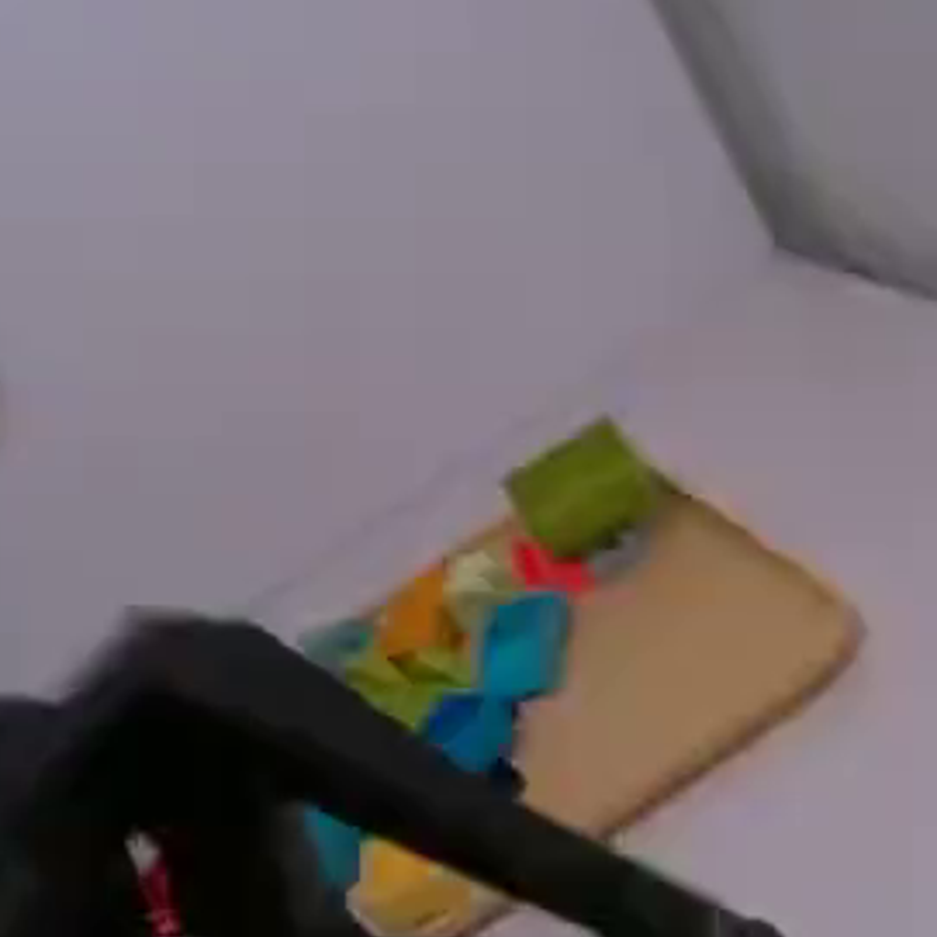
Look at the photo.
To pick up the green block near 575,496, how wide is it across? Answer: about 6.3 cm
